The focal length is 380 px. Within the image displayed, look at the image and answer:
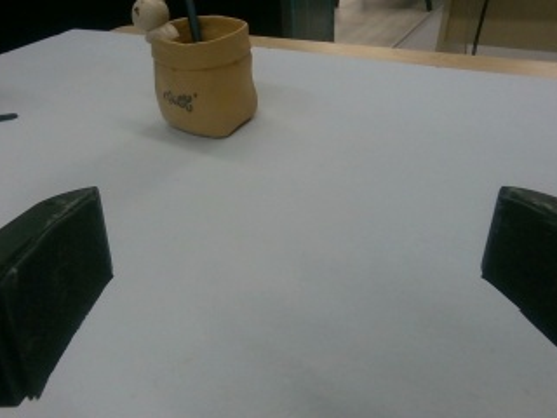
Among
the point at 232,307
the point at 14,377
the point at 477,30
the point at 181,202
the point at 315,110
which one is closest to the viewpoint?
the point at 14,377

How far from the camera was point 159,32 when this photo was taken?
27.7cm

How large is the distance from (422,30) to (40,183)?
2857 millimetres

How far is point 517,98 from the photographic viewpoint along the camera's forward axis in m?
0.318

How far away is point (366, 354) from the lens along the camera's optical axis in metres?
0.159

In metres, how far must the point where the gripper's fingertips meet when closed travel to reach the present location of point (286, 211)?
0.122

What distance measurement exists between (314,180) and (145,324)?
5.46 inches

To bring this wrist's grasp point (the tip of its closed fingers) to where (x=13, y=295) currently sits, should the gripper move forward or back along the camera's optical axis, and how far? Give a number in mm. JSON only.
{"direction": "back", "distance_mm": 55}

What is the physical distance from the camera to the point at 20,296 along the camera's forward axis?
0.059m

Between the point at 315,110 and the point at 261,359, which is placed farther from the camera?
the point at 315,110

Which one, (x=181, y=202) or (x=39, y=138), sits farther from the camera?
(x=39, y=138)

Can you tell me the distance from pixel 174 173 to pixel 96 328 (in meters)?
0.129

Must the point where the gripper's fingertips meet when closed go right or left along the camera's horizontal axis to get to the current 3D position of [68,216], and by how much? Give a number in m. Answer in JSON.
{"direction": "left", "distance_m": 0.047}

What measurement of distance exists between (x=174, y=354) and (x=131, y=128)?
238 millimetres

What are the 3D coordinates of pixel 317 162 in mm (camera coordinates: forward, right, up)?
(272, 28, 33)

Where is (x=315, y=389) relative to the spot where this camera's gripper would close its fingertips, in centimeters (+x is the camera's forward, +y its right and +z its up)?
(3.7, 0.9, -6.5)

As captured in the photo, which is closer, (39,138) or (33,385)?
(33,385)

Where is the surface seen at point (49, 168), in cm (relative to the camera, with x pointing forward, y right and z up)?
(29.9, -18.5, 3.3)

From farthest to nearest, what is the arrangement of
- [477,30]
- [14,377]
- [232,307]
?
[477,30] > [232,307] > [14,377]

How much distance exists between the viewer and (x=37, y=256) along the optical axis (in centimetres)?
6.3

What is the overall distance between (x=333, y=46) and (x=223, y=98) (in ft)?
0.971

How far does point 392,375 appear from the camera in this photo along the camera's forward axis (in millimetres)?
151

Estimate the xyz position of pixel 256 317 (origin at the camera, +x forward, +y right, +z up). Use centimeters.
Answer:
(17.8, -1.0, -5.1)

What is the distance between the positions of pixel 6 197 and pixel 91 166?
6.3 centimetres

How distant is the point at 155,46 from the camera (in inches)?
11.05

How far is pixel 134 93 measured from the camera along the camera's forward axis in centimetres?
40.3

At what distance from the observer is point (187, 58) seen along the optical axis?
269 mm
